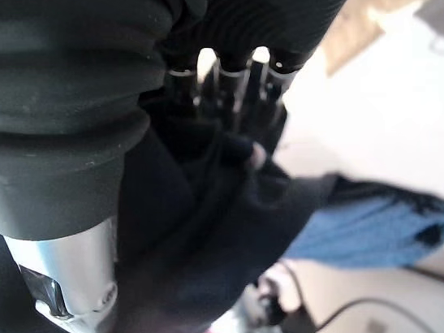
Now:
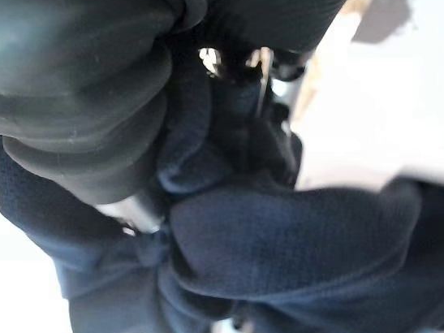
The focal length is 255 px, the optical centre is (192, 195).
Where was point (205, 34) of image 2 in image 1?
on the gripper
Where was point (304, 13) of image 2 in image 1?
on the gripper
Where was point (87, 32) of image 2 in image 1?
on the gripper
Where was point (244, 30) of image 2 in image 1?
on the gripper
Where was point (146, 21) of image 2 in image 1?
on the gripper
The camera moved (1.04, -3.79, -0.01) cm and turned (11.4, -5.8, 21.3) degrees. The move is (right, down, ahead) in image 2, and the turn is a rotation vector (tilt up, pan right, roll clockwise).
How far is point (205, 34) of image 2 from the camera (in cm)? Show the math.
Match in image 1: it moves with the camera, so can't triangulate
Depth by eye ≈ 7.2 cm
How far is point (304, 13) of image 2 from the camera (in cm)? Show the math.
Match in image 1: it moves with the camera, so can't triangulate
Depth by eye ≈ 6.6 cm
